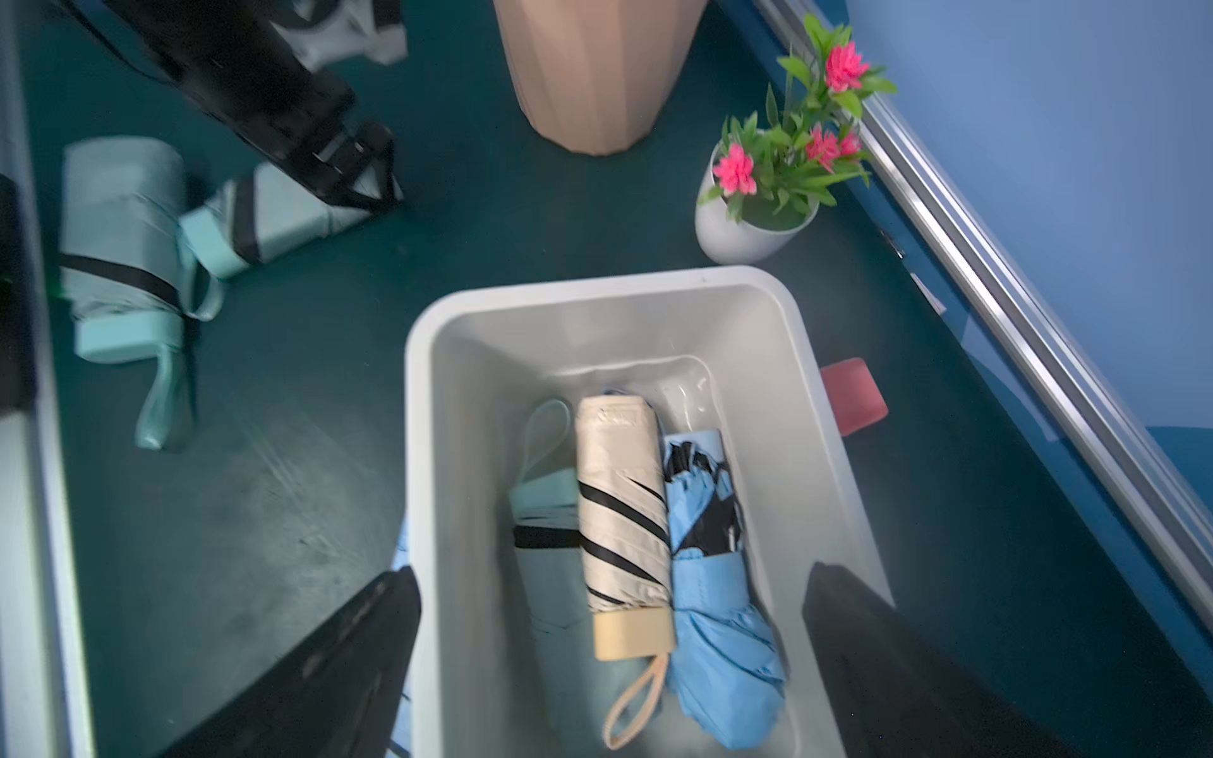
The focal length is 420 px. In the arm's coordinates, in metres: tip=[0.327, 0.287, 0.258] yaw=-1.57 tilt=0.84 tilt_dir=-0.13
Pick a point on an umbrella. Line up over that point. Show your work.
Umbrella: pixel (726, 669)
Going straight down, the gripper lands at: (565, 558)
Error right in the picture ≈ 0.096 m
Error up in the picture ≈ -0.055 m
Picture right, in the arm's axes = (cos(yaw), sin(yaw)) = (cos(-1.57), sin(-1.57)) = (0.001, -1.000)
Picture up, in the arm's axes = (-sin(yaw), cos(yaw)) = (1.000, 0.001)
Move = error right * picture right + error up * picture up = 0.096 * (0.001, -1.000) + (-0.055) * (1.000, 0.001) = (-0.055, -0.096) m
Goal = tip + move = (0.327, 0.287) + (-0.055, -0.096) = (0.272, 0.191) m
Distance to move = sqrt((-0.055)^2 + (-0.096)^2) = 0.111 m
Lined up already (within 0.02 m)? 0.111 >= 0.02, so no
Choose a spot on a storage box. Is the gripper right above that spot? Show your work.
Storage box: pixel (688, 338)
Going straight down, the gripper lands at: (565, 558)
Error right in the picture ≈ 0.076 m
Error up in the picture ≈ 0.137 m
Picture right, in the arm's axes = (cos(yaw), sin(yaw)) = (cos(-1.57), sin(-1.57)) = (0.001, -1.000)
Picture up, in the arm's axes = (-sin(yaw), cos(yaw)) = (1.000, 0.001)
Move = error right * picture right + error up * picture up = 0.076 * (0.001, -1.000) + 0.137 * (1.000, 0.001) = (0.137, -0.076) m
Goal = tip + move = (0.327, 0.287) + (0.137, -0.076) = (0.464, 0.211) m
Distance to move = sqrt(0.137^2 + (-0.076)^2) = 0.157 m
Lined up (within 0.02 m)? 0.157 >= 0.02, so no
